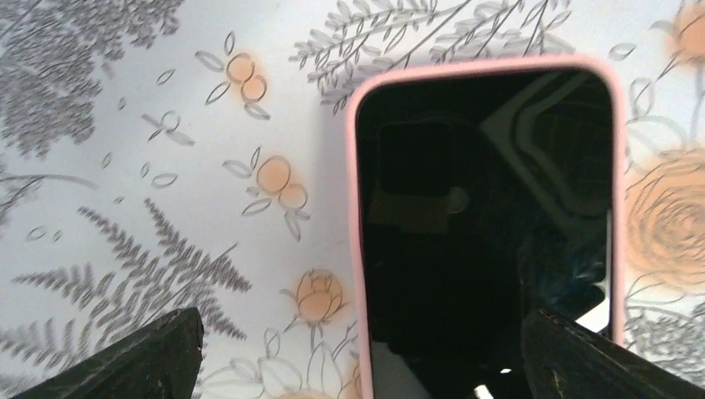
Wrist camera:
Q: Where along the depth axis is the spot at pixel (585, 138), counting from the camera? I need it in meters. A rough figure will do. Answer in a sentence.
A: Measured from the camera, the spot at pixel (585, 138) is 0.10 meters away.
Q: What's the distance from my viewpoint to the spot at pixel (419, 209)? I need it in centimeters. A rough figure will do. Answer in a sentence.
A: Along the camera's viewing axis, the spot at pixel (419, 209) is 11 centimeters out.
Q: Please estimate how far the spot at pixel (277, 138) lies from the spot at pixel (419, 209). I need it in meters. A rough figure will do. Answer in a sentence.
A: Measured point to point, the spot at pixel (277, 138) and the spot at pixel (419, 209) are 0.05 meters apart.
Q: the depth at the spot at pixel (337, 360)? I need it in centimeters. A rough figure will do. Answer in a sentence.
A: From where the picture was taken, the spot at pixel (337, 360) is about 13 centimeters away.
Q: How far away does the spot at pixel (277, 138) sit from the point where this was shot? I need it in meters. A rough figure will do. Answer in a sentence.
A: In camera coordinates, the spot at pixel (277, 138) has a depth of 0.12 meters.
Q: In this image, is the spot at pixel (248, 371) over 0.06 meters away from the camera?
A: Yes.
